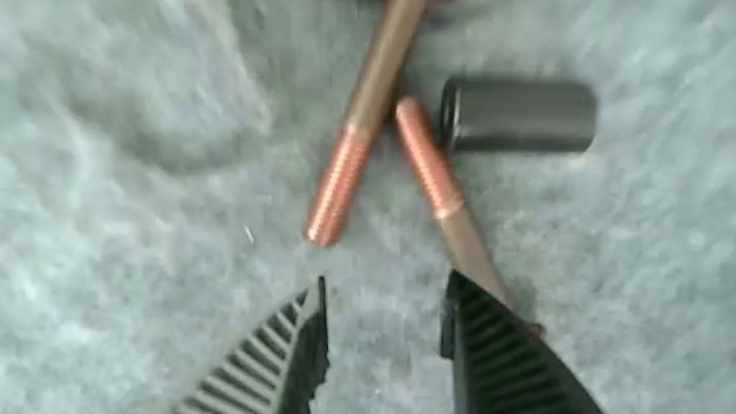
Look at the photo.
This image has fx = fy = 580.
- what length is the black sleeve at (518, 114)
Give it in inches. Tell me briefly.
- The actual length of the black sleeve at (518, 114) is close to 1.4 inches.
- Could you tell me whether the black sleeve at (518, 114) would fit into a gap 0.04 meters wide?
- yes
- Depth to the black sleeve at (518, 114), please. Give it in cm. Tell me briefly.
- The z-distance from the camera to the black sleeve at (518, 114) is 13.2 centimeters.
